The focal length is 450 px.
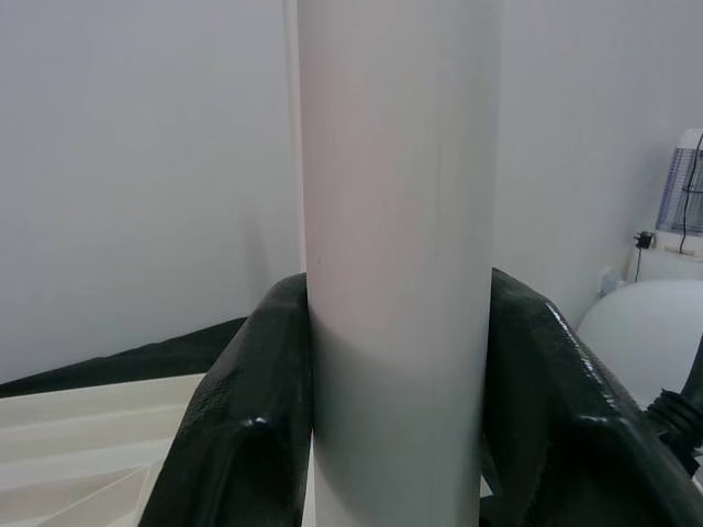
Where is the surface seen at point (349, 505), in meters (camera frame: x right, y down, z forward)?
(-0.001, 0.042, 0.077)

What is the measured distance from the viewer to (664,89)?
0.871 metres

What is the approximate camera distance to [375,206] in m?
0.066

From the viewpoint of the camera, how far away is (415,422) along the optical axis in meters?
0.070

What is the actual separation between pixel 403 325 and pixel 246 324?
25mm

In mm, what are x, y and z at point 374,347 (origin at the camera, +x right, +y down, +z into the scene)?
(3, 13, 68)

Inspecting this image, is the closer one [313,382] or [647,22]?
[313,382]

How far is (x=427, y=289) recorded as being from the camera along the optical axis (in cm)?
6.6

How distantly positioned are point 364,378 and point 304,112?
4.4 cm

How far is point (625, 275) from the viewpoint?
37.98 inches

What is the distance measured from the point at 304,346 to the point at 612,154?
960mm

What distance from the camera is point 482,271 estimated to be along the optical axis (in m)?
0.070

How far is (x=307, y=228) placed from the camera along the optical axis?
0.075 meters

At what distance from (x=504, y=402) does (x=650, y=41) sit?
102.8cm

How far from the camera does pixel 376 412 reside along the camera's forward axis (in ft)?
0.233

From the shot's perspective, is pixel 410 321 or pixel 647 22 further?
pixel 647 22

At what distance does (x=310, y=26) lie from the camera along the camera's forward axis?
6.7 cm

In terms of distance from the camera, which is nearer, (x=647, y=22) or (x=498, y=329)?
(x=498, y=329)

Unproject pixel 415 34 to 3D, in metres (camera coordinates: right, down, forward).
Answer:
(0.008, -0.032, 0.061)

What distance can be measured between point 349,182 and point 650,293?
3.200 ft

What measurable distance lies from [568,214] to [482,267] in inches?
34.31
